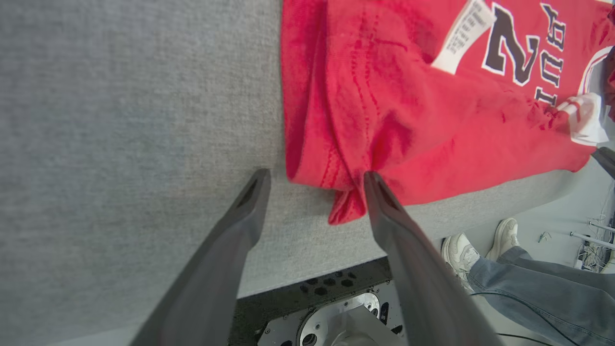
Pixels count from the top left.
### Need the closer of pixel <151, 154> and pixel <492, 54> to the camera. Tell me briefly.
Pixel <151, 154> is nearer the lens.

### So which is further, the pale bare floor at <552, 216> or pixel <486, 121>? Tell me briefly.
It would be the pale bare floor at <552, 216>.

